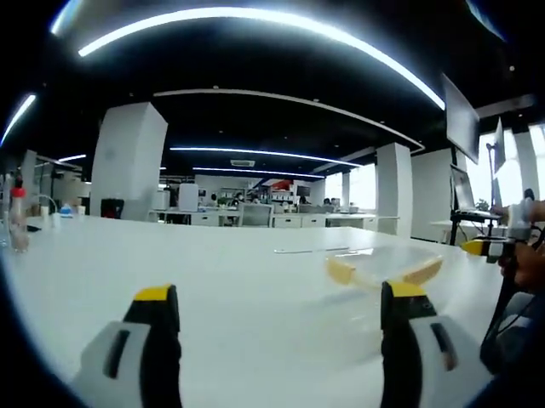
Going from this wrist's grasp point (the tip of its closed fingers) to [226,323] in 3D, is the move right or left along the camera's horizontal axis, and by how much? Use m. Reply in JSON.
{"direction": "left", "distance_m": 0.063}

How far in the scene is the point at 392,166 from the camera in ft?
12.399

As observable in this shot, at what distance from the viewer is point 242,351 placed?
139 millimetres

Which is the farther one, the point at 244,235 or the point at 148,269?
the point at 244,235

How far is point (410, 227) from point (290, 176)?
3842 mm

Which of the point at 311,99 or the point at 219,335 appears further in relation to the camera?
the point at 311,99

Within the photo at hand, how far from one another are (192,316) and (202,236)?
626 mm

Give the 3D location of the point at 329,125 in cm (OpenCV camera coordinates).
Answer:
(119.3, -174.3, 362.7)

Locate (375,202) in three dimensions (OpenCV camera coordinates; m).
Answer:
(3.007, -0.020, 4.909)

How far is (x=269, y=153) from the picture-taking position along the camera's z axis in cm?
516.7

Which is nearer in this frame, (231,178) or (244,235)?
(244,235)

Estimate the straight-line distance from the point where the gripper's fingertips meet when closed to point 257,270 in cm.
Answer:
30.6

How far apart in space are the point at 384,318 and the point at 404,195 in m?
4.775

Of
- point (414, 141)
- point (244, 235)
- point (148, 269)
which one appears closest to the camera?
point (148, 269)

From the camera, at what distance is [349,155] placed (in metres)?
5.215

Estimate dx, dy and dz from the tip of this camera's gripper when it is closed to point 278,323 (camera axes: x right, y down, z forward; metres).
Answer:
(0.006, 0.108, 0.075)

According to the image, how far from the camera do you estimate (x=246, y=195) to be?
17.601 feet

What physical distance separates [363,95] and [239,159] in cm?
403.0

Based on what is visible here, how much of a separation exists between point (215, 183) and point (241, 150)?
1.314 metres

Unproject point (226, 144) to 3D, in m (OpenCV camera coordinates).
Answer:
(-1.396, -1.644, 4.661)

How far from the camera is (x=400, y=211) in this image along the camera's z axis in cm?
357.8

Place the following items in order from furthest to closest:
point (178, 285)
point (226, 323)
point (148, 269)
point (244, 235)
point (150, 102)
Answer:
1. point (150, 102)
2. point (244, 235)
3. point (148, 269)
4. point (178, 285)
5. point (226, 323)

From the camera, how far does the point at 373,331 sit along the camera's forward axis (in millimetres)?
161

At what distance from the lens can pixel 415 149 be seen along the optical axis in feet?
12.892

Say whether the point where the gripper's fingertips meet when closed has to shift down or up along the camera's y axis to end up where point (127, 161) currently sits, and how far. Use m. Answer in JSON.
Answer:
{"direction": "up", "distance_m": 0.707}

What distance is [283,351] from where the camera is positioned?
0.471 ft
